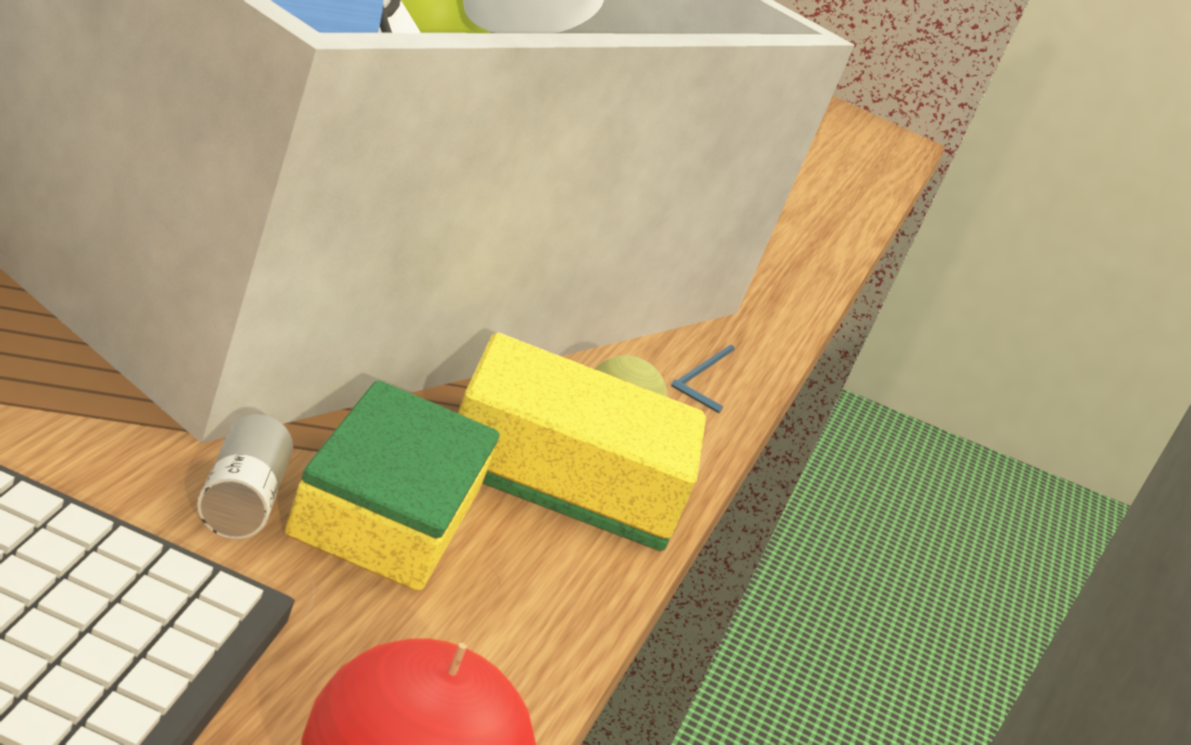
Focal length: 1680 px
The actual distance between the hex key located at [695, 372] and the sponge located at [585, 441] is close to 0.19 m.
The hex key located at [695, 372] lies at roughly 0.88 m from the camera.
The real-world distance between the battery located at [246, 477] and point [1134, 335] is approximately 2.90 m.
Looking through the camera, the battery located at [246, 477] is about 0.61 m away.
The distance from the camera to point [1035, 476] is 3.36 m.
